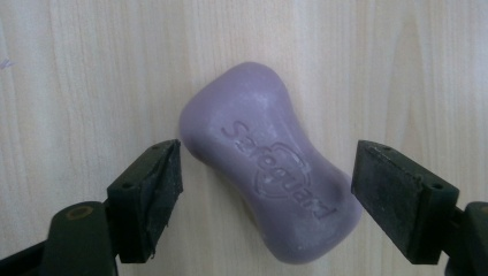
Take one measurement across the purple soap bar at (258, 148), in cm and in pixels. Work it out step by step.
Actual size ≈ 9.4 cm
Opposite edges: (212, 83), (330, 249)
Size in pixels = √((330 − 212)² + (249 − 83)²) = 204 px
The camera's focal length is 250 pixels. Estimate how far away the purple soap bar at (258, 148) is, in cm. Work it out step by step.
Depth = focal length × actual size ÷ size in pixels = 250 × 9.4 ÷ 204 = 11.5 cm
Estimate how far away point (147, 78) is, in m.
0.130
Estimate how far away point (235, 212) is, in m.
0.142
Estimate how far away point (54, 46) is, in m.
0.123
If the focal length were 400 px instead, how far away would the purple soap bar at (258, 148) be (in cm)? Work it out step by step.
Depth = focal length × actual size ÷ size in pixels = 400 × 9.4 ÷ 204 = 18.4 cm
